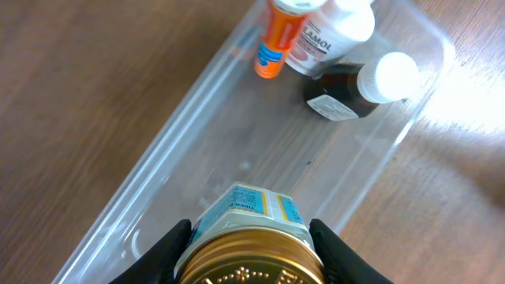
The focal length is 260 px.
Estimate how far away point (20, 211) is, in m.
0.251
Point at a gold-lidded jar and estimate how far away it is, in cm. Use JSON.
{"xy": [253, 255], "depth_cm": 5.8}
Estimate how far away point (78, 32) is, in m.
0.251
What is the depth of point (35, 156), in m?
0.251
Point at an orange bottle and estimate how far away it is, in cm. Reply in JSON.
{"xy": [288, 11], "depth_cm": 14.9}
